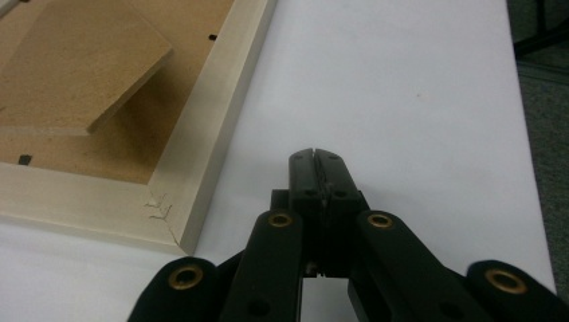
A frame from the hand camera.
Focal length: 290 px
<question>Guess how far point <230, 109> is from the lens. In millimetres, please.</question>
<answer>157 mm</answer>
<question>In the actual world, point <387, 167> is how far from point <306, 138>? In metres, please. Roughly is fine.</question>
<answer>0.04 m</answer>
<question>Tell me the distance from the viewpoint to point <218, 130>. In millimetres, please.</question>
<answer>146 mm</answer>
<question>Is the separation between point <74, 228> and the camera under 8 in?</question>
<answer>Yes</answer>
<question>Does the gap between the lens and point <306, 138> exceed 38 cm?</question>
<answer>No</answer>
